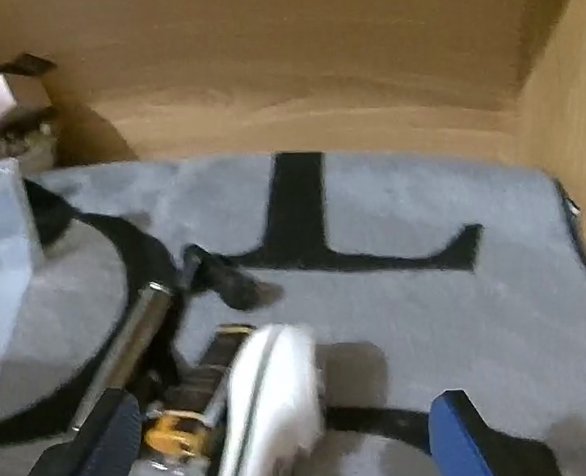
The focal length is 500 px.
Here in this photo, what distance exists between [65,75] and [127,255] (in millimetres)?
224

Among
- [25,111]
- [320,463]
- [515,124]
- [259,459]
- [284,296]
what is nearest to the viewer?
[259,459]

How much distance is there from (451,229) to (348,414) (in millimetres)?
165

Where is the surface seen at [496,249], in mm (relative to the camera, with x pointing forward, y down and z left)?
(307, 6, -132)

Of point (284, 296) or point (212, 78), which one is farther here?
point (212, 78)

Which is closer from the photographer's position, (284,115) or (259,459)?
(259,459)

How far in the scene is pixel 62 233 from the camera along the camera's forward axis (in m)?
0.338

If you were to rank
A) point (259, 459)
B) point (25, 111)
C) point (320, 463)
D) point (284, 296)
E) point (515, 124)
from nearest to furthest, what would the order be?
point (259, 459)
point (320, 463)
point (284, 296)
point (25, 111)
point (515, 124)

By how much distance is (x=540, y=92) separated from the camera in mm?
358

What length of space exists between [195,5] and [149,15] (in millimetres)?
42

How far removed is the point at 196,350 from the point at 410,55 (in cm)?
30.5

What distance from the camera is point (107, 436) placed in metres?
0.085

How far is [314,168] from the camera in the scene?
391 mm

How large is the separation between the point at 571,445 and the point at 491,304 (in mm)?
100

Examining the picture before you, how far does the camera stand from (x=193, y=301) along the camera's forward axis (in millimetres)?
278

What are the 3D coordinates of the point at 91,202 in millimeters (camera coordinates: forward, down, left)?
(367, -29, 156)

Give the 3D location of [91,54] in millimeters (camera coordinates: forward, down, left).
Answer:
(410, -171, 182)

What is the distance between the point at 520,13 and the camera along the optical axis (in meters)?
0.370

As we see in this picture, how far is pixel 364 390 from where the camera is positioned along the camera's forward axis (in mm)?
222

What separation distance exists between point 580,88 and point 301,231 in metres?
0.221

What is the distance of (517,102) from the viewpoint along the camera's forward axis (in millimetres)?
408

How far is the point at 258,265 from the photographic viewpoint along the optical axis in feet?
0.999
